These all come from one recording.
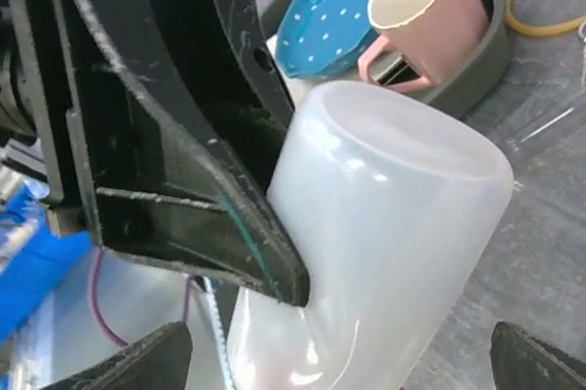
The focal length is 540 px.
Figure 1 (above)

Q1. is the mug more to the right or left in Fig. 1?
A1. right

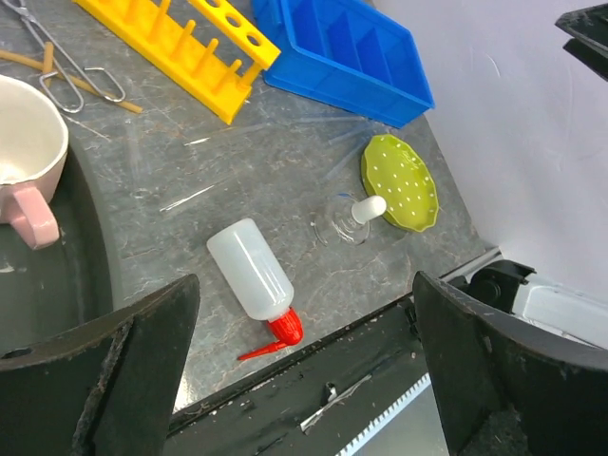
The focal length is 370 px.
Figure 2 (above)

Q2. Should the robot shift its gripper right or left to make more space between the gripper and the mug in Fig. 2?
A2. right

